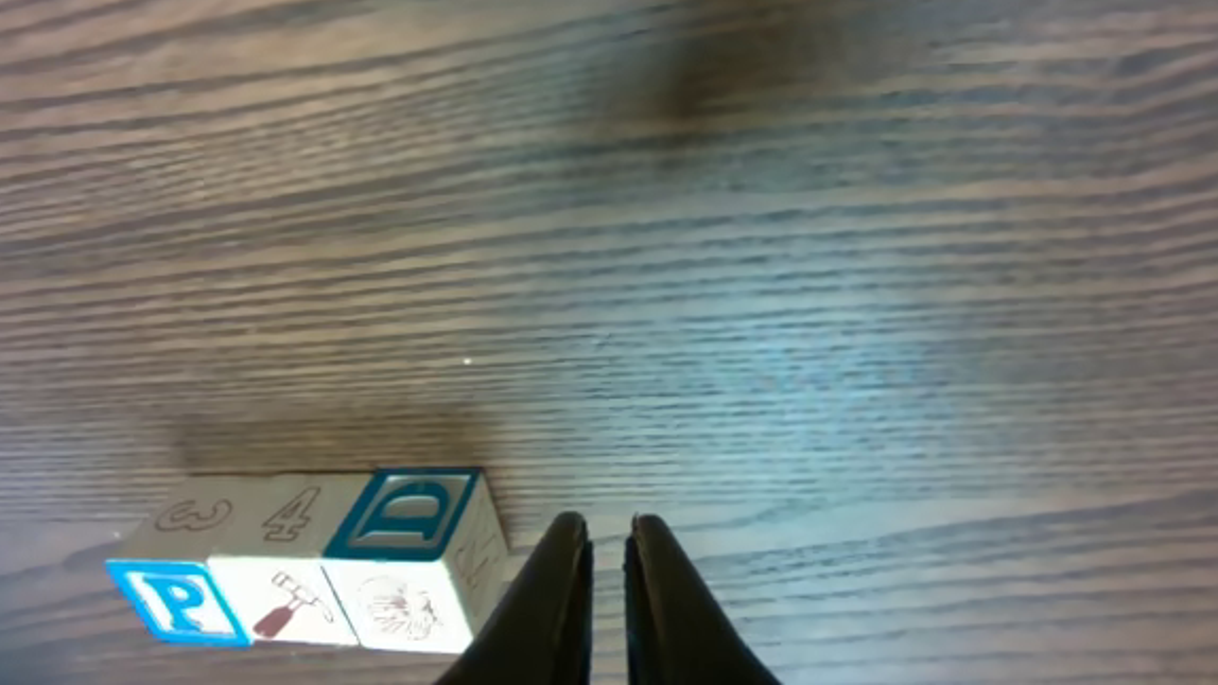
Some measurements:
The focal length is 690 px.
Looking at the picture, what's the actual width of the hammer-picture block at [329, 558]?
approx. 3.9 centimetres

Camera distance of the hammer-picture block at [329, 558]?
approx. 15.1 centimetres

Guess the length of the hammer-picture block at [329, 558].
approx. 9.4 centimetres

